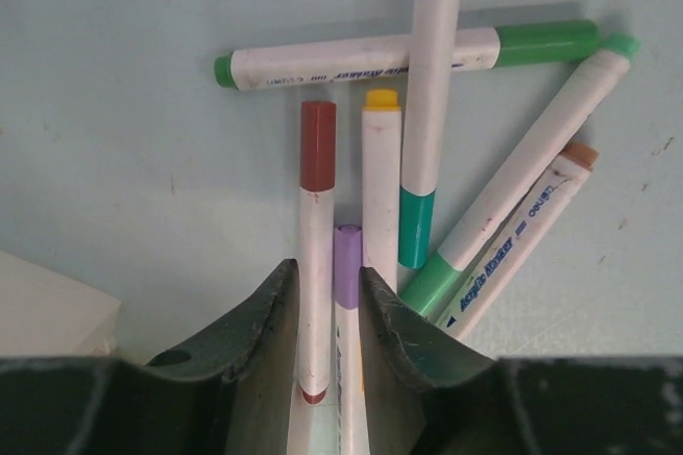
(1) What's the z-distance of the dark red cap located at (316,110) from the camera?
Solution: 149 mm
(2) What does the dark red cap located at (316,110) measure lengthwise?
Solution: 31 mm
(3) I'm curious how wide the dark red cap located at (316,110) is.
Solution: 12 mm
